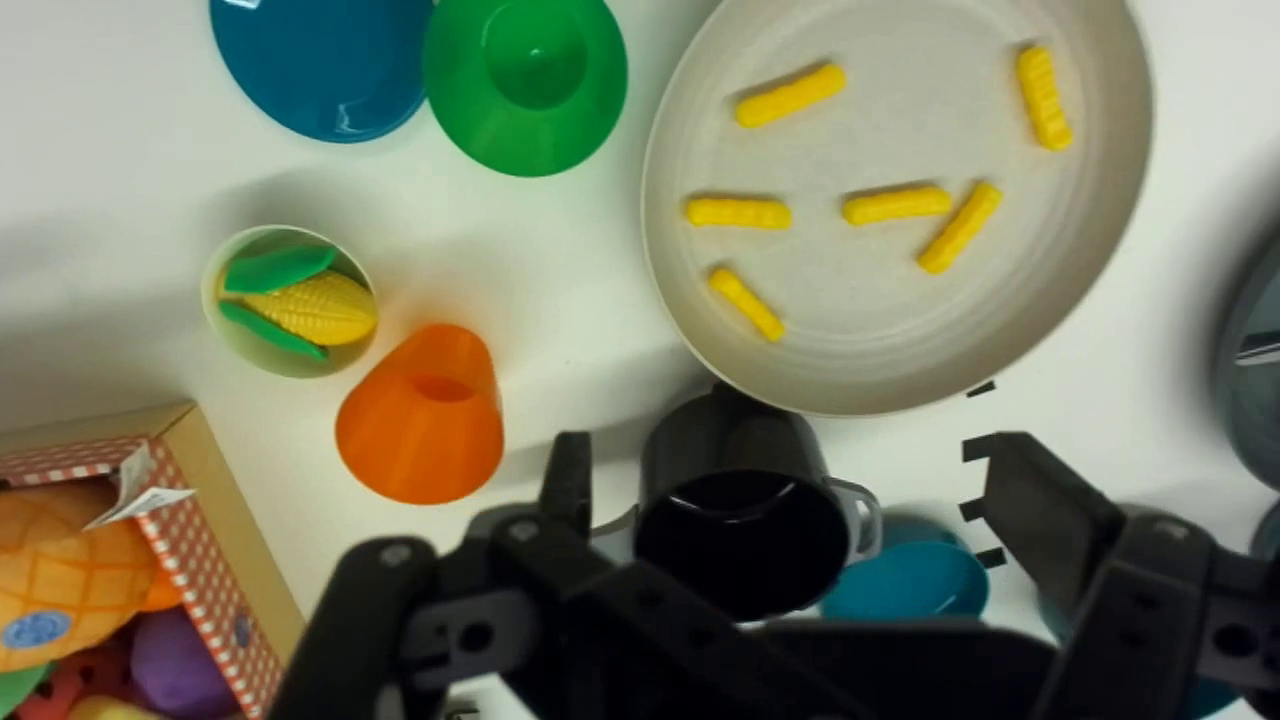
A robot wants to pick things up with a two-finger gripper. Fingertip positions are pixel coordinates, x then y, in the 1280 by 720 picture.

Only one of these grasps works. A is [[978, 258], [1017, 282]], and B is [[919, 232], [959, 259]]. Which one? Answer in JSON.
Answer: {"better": "B", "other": "misses"}

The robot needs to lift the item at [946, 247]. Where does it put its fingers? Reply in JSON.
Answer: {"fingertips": [[905, 292], [1008, 156]]}

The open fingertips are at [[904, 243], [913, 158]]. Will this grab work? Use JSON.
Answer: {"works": true}

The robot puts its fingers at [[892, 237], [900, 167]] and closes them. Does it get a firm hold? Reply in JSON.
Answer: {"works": true}

